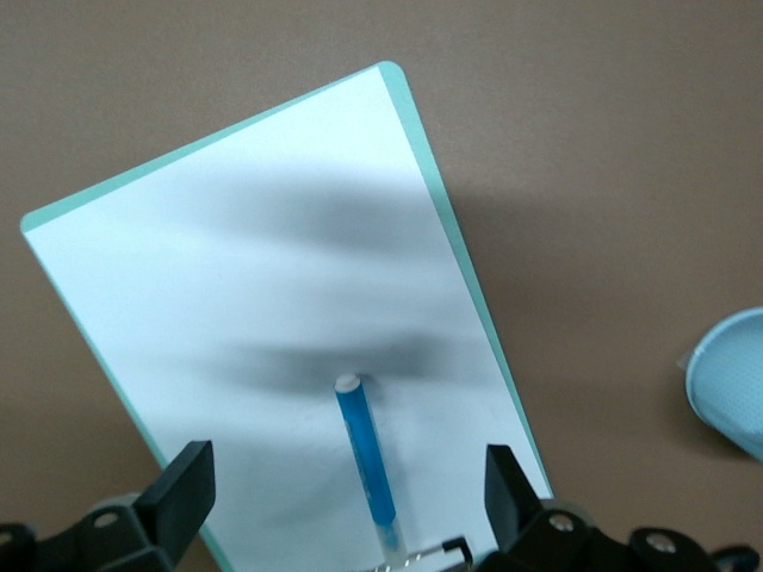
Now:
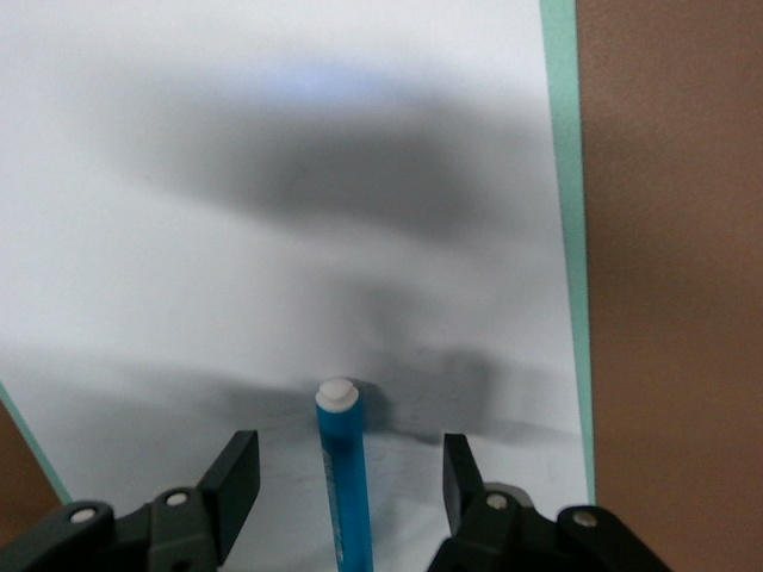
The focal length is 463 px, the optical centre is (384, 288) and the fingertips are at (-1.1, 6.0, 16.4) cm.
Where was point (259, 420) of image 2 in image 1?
[289, 393]
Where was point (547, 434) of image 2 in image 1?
[484, 384]
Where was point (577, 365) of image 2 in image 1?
[488, 335]
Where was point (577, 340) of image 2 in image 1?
[483, 319]
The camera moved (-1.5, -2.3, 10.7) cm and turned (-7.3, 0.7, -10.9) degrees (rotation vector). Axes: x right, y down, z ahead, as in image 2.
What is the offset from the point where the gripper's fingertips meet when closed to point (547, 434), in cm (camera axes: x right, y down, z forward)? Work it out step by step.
In image 1: (484, 384)
Lens distortion: small
Corrected for the turn = (484, 384) rotated by (7.3, -0.7, 10.9) degrees = (462, 340)
Disparity in y = 340 - 434 = -94 px
Pixels from centre = 340 - 288 = 52 px
Depth = (focal length · move down - pixels from centre · move ahead) / disparity = (463 · (-2.3) - 52 · 10.7) / (-94) = (-1064.9 - 556.4) / (-94) = -1621.3 / (-94) = 17.2 cm
Right of the camera = (x - centre x) · depth / focal length = (547 - 384) · 17.2 / 463 = 6.1 cm
Down from the camera = (y - centre y) · depth / focal length = (434 - 288) · 17.2 / 463 = 5.4 cm
Offset = (right, down, depth) - fingertips = (6.1, 5.4, 17.2) - (-1.1, 6.0, 16.4) = (7.2, -0.6, 0.8) cm
Would the fingertips close on that exact spot? no
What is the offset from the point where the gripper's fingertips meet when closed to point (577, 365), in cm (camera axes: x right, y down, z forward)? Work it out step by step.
In image 1: (488, 335)
Lens distortion: small
Corrected for the turn = (488, 335) rotated by (7.3, -0.7, 10.9) degrees = (476, 294)
Disparity in x = 476 - 577 = -101 px
Pixels from centre = 476 - 384 = 92 px
Depth = (focal length · move right - pixels from centre · move ahead) / disparity = (463 · (-1.5) - 92 · 10.7) / (-101) = (-694.5 - 984.4) / (-101) = -1678.9 / (-101) = 16.6 cm
Right of the camera = (x - centre x) · depth / focal length = (577 - 384) · 16.6 / 463 = 6.9 cm
Down from the camera = (y - centre y) · depth / focal length = (365 - 288) · 16.6 / 463 = 2.8 cm
Offset = (right, down, depth) - fingertips = (6.9, 2.8, 16.6) - (-1.1, 6.0, 16.4) = (8.0, -3.2, 0.2) cm
Would the fingertips close on that exact spot? no
